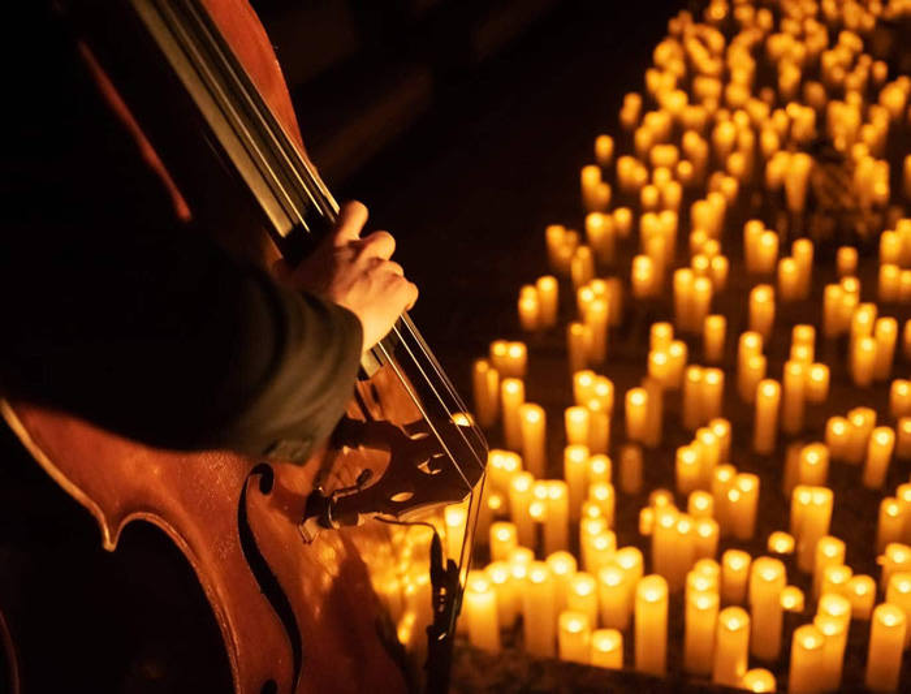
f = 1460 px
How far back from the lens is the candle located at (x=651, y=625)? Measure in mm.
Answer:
2358 millimeters
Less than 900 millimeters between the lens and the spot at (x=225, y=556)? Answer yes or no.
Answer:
No
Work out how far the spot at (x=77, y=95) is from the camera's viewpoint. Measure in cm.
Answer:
167.8 centimeters
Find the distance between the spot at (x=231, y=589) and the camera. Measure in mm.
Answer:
1842 millimeters
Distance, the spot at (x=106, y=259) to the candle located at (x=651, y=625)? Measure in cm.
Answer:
117.9 centimeters
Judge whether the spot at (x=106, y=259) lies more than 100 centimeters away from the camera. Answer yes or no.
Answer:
Yes
